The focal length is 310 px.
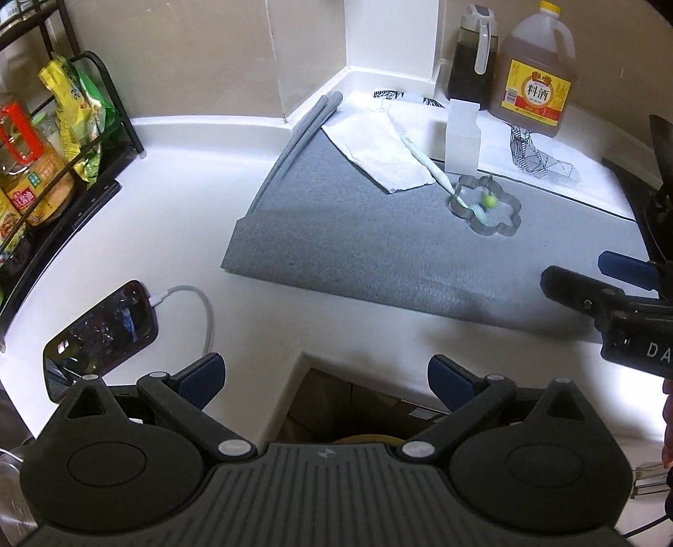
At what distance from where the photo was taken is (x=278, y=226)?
0.948ft

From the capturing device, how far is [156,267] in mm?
311

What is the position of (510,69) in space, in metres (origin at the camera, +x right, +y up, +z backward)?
(0.298, 0.350, -0.365)

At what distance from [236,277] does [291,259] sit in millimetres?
63

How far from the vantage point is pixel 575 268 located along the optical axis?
0.911ft

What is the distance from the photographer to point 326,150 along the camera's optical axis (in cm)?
36.8

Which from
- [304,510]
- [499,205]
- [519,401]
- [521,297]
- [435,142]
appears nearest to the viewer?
[304,510]

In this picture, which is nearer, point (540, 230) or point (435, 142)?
point (540, 230)

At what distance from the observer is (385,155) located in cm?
35.8

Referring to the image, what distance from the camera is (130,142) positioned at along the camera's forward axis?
1.331ft

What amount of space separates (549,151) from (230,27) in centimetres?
47.5

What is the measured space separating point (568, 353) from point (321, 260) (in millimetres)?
263

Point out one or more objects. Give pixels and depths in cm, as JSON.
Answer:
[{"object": "phone", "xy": [101, 335], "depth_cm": 25.9}]

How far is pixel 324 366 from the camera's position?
259 mm

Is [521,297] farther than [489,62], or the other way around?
[489,62]

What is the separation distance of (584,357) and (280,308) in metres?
0.313

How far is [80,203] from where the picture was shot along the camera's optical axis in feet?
1.131

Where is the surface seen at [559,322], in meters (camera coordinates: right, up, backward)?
(0.227, -0.042, -0.246)
